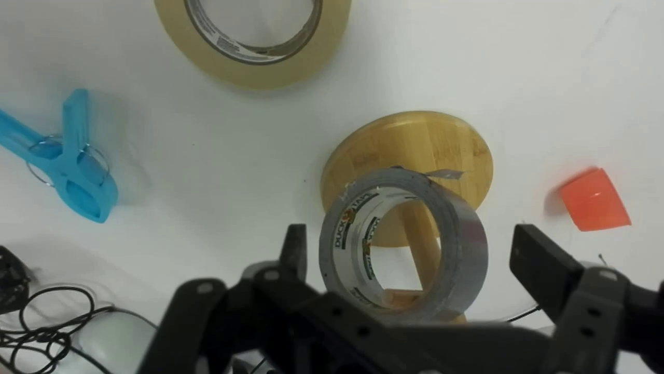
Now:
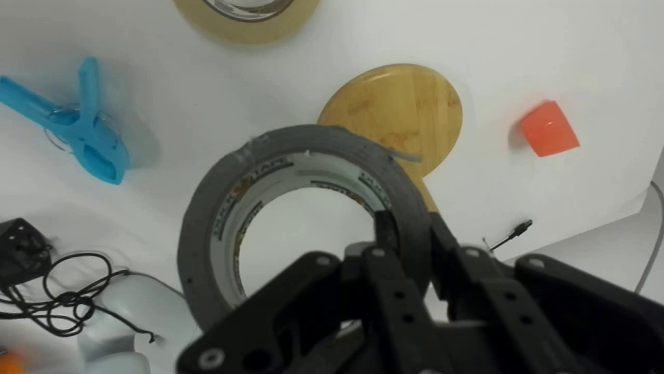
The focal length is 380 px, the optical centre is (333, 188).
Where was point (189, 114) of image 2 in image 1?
[186, 154]
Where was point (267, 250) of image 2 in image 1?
hidden
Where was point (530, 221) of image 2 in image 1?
hidden
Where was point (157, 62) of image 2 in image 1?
[154, 98]
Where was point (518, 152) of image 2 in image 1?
[556, 222]
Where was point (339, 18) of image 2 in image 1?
[359, 64]
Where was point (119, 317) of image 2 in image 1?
[93, 360]
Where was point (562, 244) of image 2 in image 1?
hidden
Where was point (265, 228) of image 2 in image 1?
hidden
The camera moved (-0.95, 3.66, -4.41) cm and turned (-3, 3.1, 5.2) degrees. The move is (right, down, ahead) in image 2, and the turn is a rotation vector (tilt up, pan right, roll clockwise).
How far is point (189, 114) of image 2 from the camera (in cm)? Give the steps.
In image 1: (186, 154)
Lens distortion: small
Corrected for the turn = (186, 154) rotated by (3, -3.1, -5.2) degrees = (158, 148)
Shift in y = 148 - 114 = 34 px
Pixels from centre = 148 - 188 = -40 px
Depth = (focal length * move down - pixels from centre * move ahead) / shift = (380 * 3.66 - (-40) * (-4.41)) / 34 = (1390.8 - 176.4) / 34 = 1214.4 / 34 = 35.7 cm
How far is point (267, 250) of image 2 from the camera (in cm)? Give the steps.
In image 1: hidden, so can't triangulate
Depth ~ 53.4 cm
